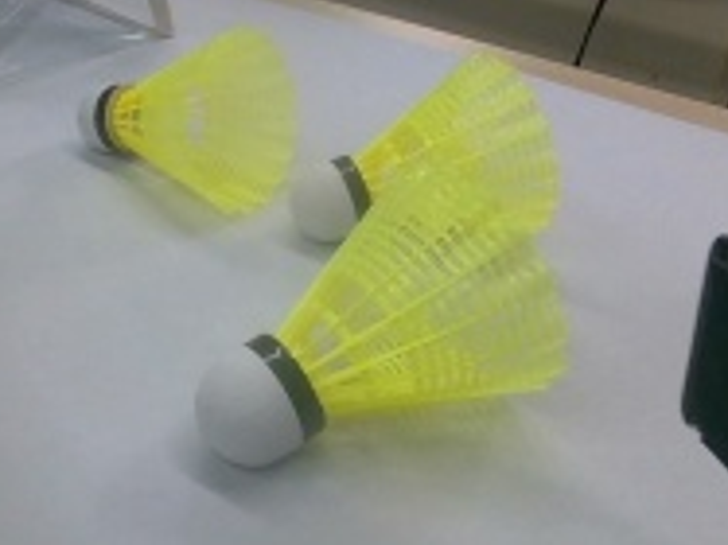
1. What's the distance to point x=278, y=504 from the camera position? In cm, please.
Its depth is about 19.1 cm.
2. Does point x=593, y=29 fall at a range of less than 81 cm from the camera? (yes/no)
no
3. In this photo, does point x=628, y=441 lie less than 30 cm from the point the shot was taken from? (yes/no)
yes
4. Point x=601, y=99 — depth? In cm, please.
44.6 cm or so.
